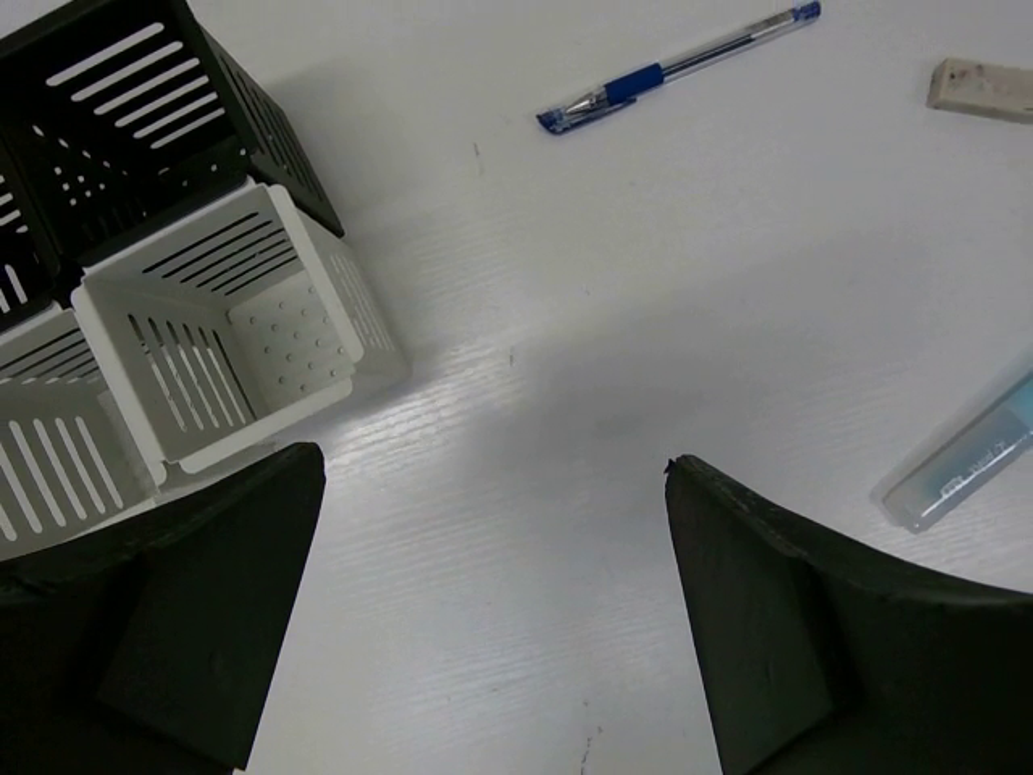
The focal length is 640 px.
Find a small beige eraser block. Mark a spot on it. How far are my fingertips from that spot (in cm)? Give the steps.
Where the fingertips would meet: at (490, 464), depth: about 14.9 cm
Small beige eraser block: at (982, 89), depth: about 30.2 cm
Forward = object depth - fingertip depth = 30.2 - 14.9 = 15.3 cm
Right of the fingertips: about 23.0 cm
Down from the fingertips: about -16.3 cm
Straight-line distance = sqrt(forward^2 + right^2 + down^2) = sqrt(15.3^2 + 23.0^2 + (-16.3)^2) = 32.1 cm
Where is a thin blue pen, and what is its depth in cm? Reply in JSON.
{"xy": [678, 68], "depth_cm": 31.4}
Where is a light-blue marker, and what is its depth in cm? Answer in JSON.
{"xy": [969, 460], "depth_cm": 30.3}
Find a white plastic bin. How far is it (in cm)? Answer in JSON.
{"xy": [226, 323], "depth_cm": 32.1}
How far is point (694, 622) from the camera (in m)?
0.124
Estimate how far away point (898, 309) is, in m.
0.315
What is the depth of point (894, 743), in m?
0.064
